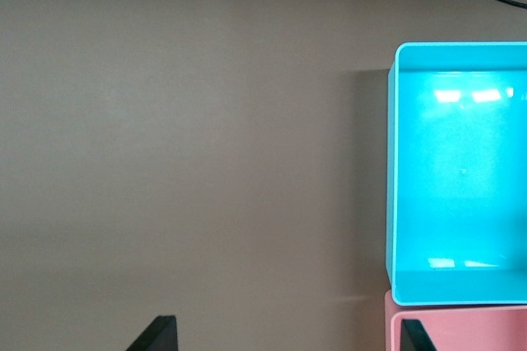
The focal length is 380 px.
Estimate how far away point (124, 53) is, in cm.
54.5
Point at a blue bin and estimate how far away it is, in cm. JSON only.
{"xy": [493, 118], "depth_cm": 55.1}
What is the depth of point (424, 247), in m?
0.573
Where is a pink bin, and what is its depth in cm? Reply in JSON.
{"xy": [523, 346], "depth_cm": 58.4}
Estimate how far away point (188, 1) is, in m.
0.536
